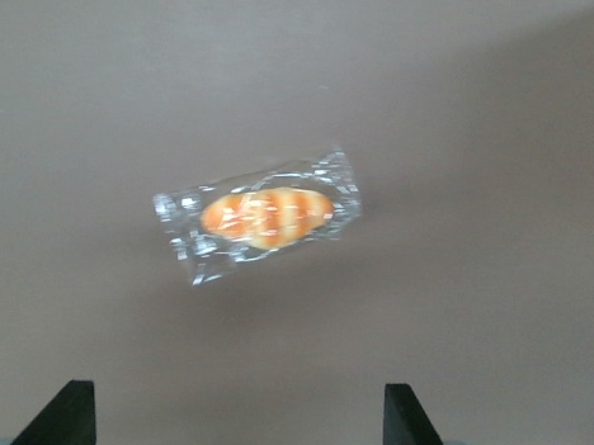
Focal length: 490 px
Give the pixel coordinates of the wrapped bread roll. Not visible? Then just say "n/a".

column 263, row 218

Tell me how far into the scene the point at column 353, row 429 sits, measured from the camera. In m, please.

0.604 metres.

